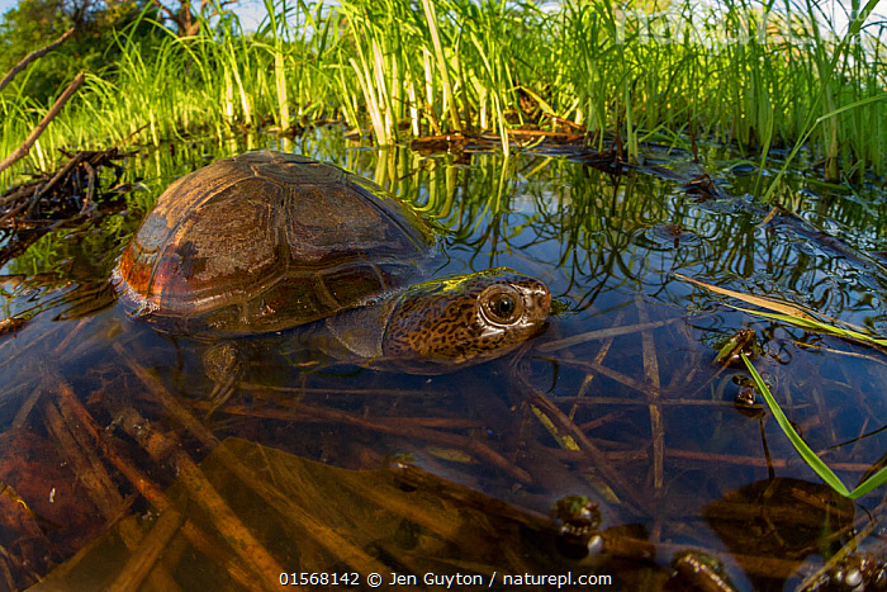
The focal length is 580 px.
- For this image, determine the depth of the turtle shell at (268,246).
A) 10.6 inches B) 7.5 inches
- A) 10.6 inches
